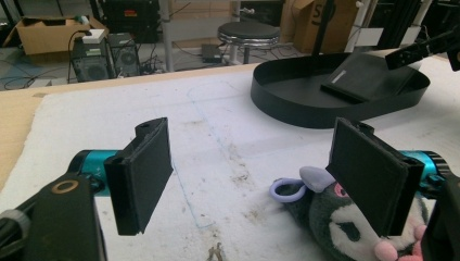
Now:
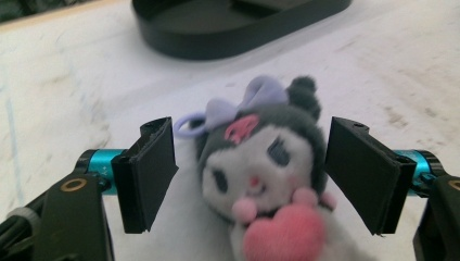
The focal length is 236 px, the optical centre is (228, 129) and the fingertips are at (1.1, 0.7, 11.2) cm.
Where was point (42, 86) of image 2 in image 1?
[185, 125]
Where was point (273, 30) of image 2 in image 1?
[362, 114]
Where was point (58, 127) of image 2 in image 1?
[205, 158]
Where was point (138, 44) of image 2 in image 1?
[251, 106]
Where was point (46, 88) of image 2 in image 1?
[188, 127]
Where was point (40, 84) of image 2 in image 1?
[184, 123]
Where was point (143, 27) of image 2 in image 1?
[255, 93]
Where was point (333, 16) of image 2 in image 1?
[405, 110]
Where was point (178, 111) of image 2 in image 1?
[298, 162]
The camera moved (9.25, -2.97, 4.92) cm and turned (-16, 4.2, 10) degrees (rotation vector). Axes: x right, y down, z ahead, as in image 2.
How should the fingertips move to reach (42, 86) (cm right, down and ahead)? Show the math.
Same point in image 1: (185, 125)
Lens distortion: small
Without the rotation = (185, 125) rotated by (16, -4.2, -10) degrees = (159, 66)
Disparity in x = 159 - 42 = 117 px
Pixels from centre = 159 - 228 = -69 px
Depth = (focal length * move right - pixels from centre * move ahead) / disparity = (236 * 9.25 - (-69) * 4.92) / 117 = (2183 - (-339.48)) / 117 = 2522.48 / 117 = 21.6 cm
Right of the camera: about -17.3 cm
Down from the camera: about -4.0 cm
From the fingertips = (right, down, depth) - fingertips = (-17.3, -4.0, 21.6) - (1.1, 0.7, 11.2) = (-18.4, -4.7, 10.4) cm
Is that point where the fingertips would close? no
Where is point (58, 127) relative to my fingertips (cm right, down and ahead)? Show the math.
Same point in image 1: (205, 158)
Lens distortion: small
Without the rotation = (205, 158) rotated by (16, -4.2, -10) degrees = (187, 97)
Disparity in x = 187 - 58 = 129 px
Pixels from centre = 187 - 228 = -41 px
Depth = (focal length * move right - pixels from centre * move ahead) / disparity = (236 * 9.25 - (-41) * 4.92) / 129 = (2183 - (-201.72)) / 129 = 2384.72 / 129 = 18.5 cm
Right of the camera: about -13.6 cm
Down from the camera: about -0.2 cm
From the fingertips = (right, down, depth) - fingertips = (-13.6, -0.2, 18.5) - (1.1, 0.7, 11.2) = (-14.7, -0.9, 7.3) cm
Is that point where the fingertips would close? no
